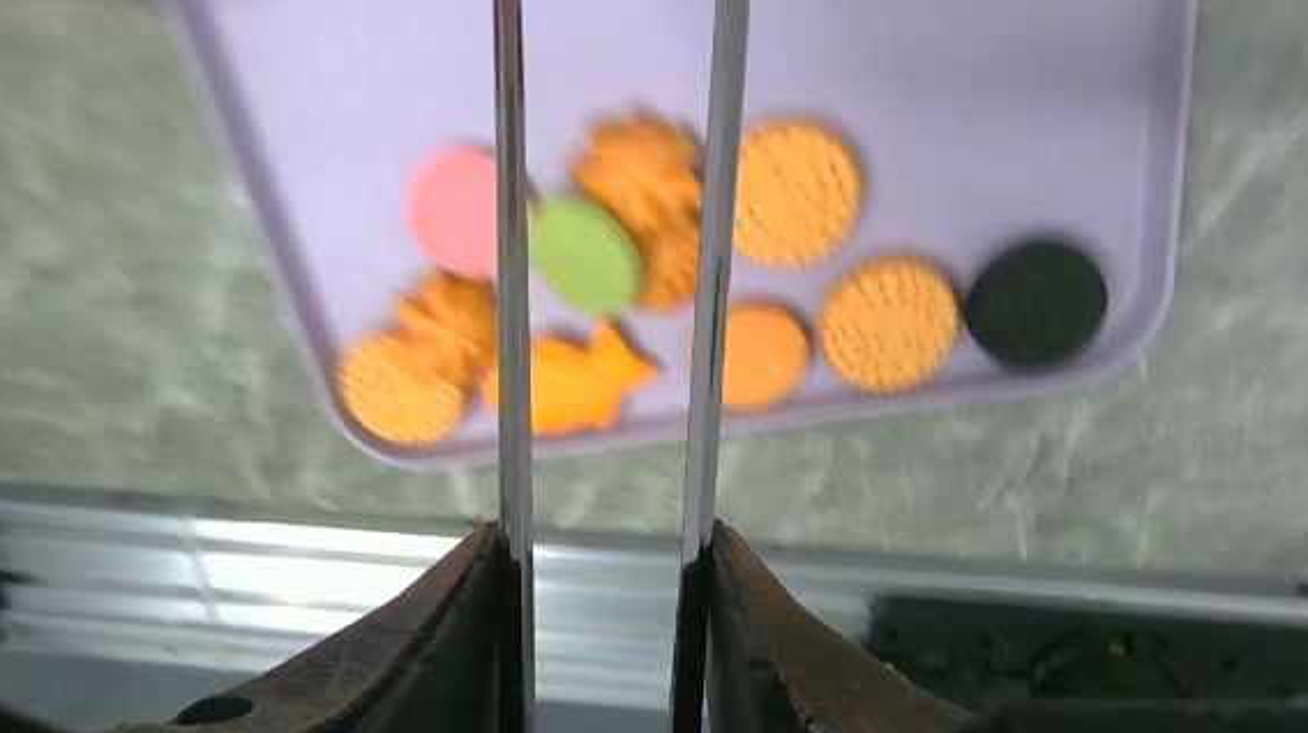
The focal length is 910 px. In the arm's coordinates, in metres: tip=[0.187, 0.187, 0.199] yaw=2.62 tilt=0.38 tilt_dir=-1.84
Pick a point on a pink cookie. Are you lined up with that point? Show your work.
Pink cookie: at (453, 187)
Spot straight below the gripper: (679, 236)
Offset right in the image: about -0.080 m
Offset up in the image: about 0.012 m
Image right, in the arm's axes = (cos(yaw), sin(yaw)) = (cos(2.62), sin(2.62)) = (-0.867, 0.498)
Image up, in the arm's axes = (-sin(yaw), cos(yaw)) = (-0.498, -0.867)
Move = offset right * image right + offset up * image up = -0.080 * (-0.867, 0.498) + 0.012 * (-0.498, -0.867) = (0.063, -0.050) m
New position = tip + move = (0.187, 0.187) + (0.063, -0.050) = (0.250, 0.137) m
Length of the move = sqrt(0.063^2 + (-0.050)^2) = 0.080 m
Lined up (within 0.02 m)? 0.080 >= 0.02, so no
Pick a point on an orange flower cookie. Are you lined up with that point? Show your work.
Orange flower cookie: at (889, 319)
Spot straight below the gripper: (679, 236)
Offset right in the image: about 0.073 m
Offset up in the image: about -0.029 m
Image right, in the arm's axes = (cos(yaw), sin(yaw)) = (cos(2.62), sin(2.62)) = (-0.867, 0.498)
Image up, in the arm's axes = (-sin(yaw), cos(yaw)) = (-0.498, -0.867)
Move = offset right * image right + offset up * image up = 0.073 * (-0.867, 0.498) + (-0.029) * (-0.498, -0.867) = (-0.049, 0.061) m
New position = tip + move = (0.187, 0.187) + (-0.049, 0.061) = (0.138, 0.248) m
Length of the move = sqrt((-0.049)^2 + 0.061^2) = 0.078 m
Lined up (within 0.02 m)? 0.078 >= 0.02, so no
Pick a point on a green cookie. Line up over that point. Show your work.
Green cookie: at (582, 254)
Spot straight below the gripper: (679, 236)
Offset right in the image: about -0.032 m
Offset up in the image: about -0.006 m
Image right, in the arm's axes = (cos(yaw), sin(yaw)) = (cos(2.62), sin(2.62)) = (-0.867, 0.498)
Image up, in the arm's axes = (-sin(yaw), cos(yaw)) = (-0.498, -0.867)
Move = offset right * image right + offset up * image up = -0.032 * (-0.867, 0.498) + (-0.006) * (-0.498, -0.867) = (0.031, -0.011) m
New position = tip + move = (0.187, 0.187) + (0.031, -0.011) = (0.218, 0.176) m
Length of the move = sqrt(0.031^2 + (-0.011)^2) = 0.033 m
Lined up before moving (within 0.02 m)? 0.033 >= 0.02, so no
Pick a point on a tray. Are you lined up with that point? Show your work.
Tray: at (997, 38)
Spot straight below the gripper: (679, 236)
Offset right in the image: about 0.097 m
Offset up in the image: about 0.060 m
Image right, in the arm's axes = (cos(yaw), sin(yaw)) = (cos(2.62), sin(2.62)) = (-0.867, 0.498)
Image up, in the arm's axes = (-sin(yaw), cos(yaw)) = (-0.498, -0.867)
Move = offset right * image right + offset up * image up = 0.097 * (-0.867, 0.498) + 0.060 * (-0.498, -0.867) = (-0.114, -0.004) m
New position = tip + move = (0.187, 0.187) + (-0.114, -0.004) = (0.073, 0.183) m
Length of the move = sqrt((-0.114)^2 + (-0.004)^2) = 0.114 m
Lined up (within 0.02 m)? 0.114 >= 0.02, so no
